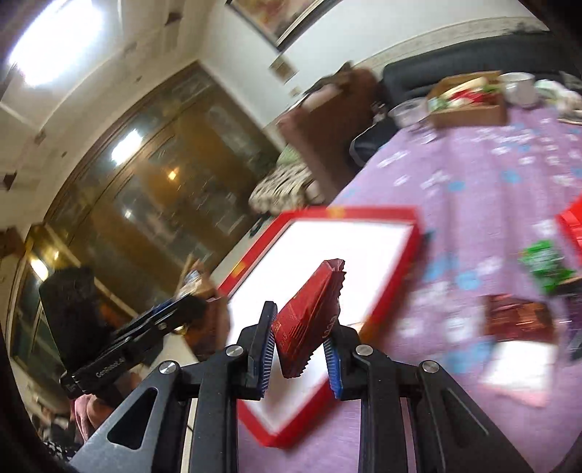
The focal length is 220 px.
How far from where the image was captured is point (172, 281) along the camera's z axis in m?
2.732

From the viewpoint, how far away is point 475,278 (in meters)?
0.144

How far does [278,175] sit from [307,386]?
2.497m

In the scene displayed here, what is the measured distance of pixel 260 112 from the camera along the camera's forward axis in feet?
9.092

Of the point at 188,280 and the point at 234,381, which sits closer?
the point at 234,381

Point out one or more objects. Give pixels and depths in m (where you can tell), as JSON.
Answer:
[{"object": "dark red packet", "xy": [520, 316]}, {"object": "green packet", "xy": [545, 262]}, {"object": "small red snack packet", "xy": [309, 316], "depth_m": 0.086}]

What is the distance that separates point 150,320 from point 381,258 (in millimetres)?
225

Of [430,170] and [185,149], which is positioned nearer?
[430,170]

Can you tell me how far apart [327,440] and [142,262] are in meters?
3.141

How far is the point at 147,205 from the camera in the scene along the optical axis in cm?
240.2

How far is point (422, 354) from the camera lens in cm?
13.7

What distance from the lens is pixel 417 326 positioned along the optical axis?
0.513ft

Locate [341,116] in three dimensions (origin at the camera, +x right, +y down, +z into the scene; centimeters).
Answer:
(28.2, -84.4, 121.7)

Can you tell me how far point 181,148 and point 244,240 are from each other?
156.7 centimetres

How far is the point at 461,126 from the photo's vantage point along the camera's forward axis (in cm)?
28.5

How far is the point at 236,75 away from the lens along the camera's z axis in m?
2.298

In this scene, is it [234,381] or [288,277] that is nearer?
[234,381]

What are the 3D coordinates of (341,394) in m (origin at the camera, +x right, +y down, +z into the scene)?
(0.016, 0.052, 0.068)
